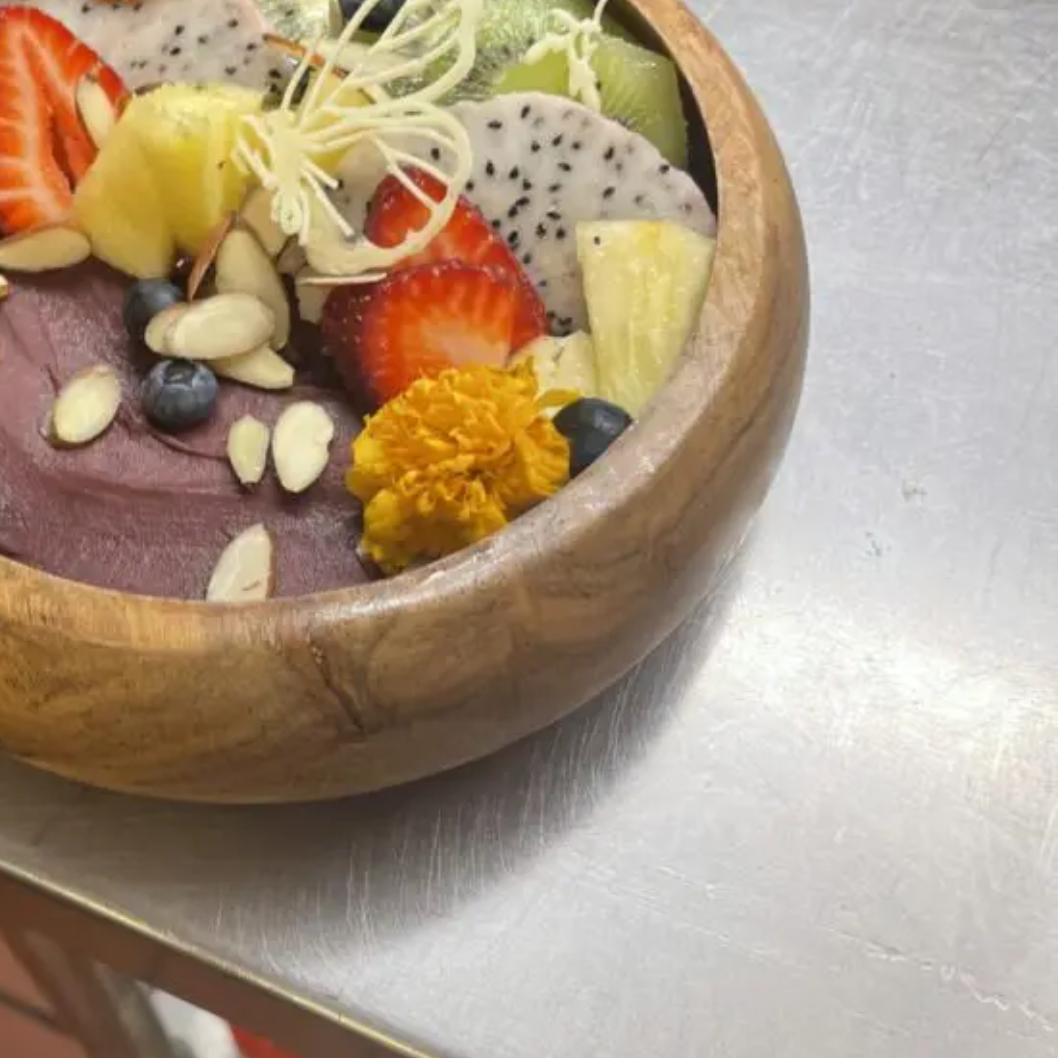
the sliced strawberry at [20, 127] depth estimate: 21 in
